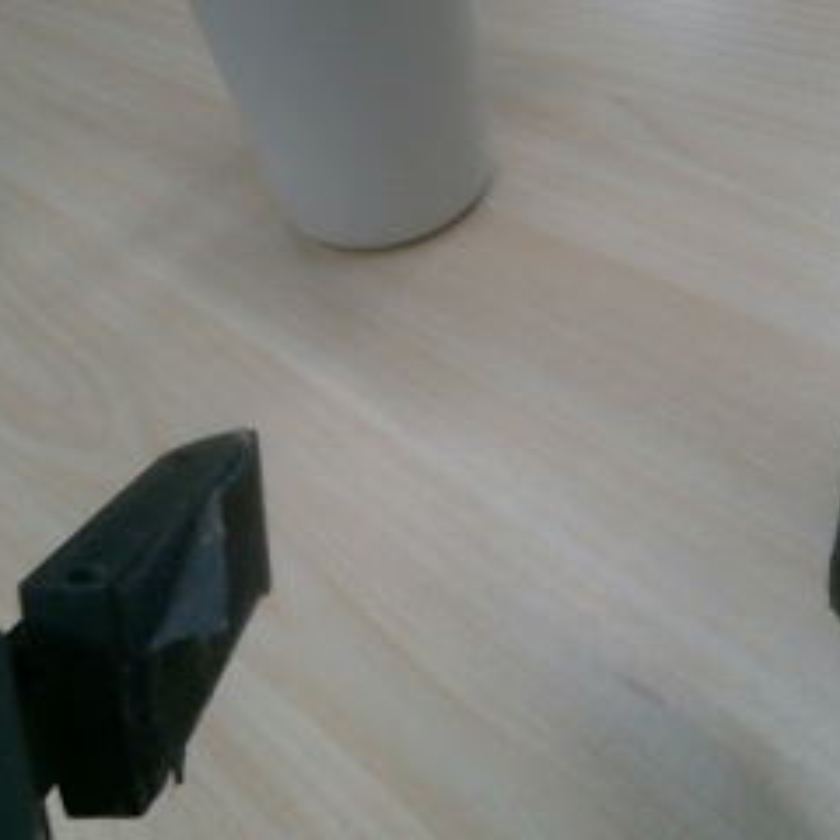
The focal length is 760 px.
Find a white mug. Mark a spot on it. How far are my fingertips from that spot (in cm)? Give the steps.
Where the fingertips would meet: pixel (538, 464), depth ≈ 11.2 cm
White mug: pixel (348, 113), depth ≈ 19.4 cm
Forward = object depth - fingertip depth = 19.4 - 11.2 = 8.2 cm
Right of the fingertips ≈ -4.2 cm
Down from the fingertips ≈ -8.5 cm
Distance = √(forward² + right² + down²) = √(8.2² + (-4.2)² + (-8.5)²) = 12.5 cm
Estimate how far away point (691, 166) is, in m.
0.234
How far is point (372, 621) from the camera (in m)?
0.158
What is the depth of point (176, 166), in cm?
28.4
